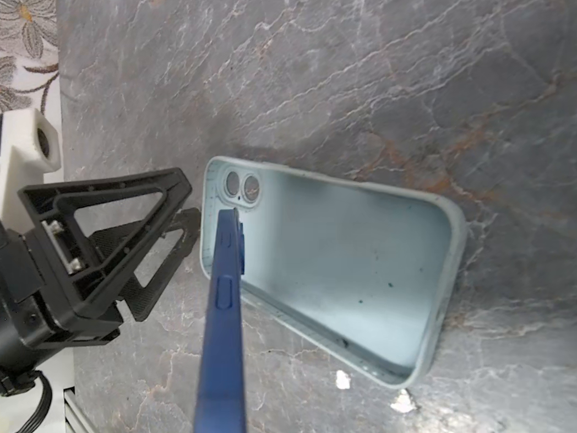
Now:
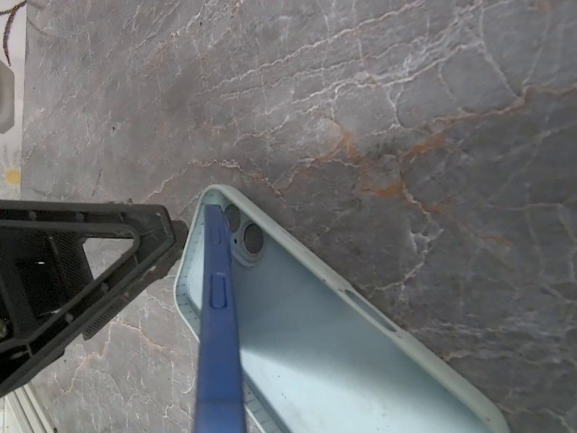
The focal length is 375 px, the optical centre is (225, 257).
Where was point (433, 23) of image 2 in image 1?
[457, 34]
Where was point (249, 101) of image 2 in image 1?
[287, 128]
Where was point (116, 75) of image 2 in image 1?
[154, 125]
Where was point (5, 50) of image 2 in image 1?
[42, 121]
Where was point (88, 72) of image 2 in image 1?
[125, 127]
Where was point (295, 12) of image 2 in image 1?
[322, 45]
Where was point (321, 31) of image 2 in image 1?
[349, 57]
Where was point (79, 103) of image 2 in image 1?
[119, 155]
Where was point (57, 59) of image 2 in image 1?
[93, 120]
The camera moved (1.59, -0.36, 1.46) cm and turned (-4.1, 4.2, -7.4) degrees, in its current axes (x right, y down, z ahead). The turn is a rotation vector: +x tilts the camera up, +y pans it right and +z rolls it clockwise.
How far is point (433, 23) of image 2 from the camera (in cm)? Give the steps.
Same point in image 1: (457, 34)
Lens distortion: small, but non-square pixels can throw off triangulation
Depth by eye ≈ 11.9 cm
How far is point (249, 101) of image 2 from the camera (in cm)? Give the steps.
Same point in image 1: (287, 128)
Lens distortion: small, but non-square pixels can throw off triangulation
Depth by eye ≈ 18.0 cm
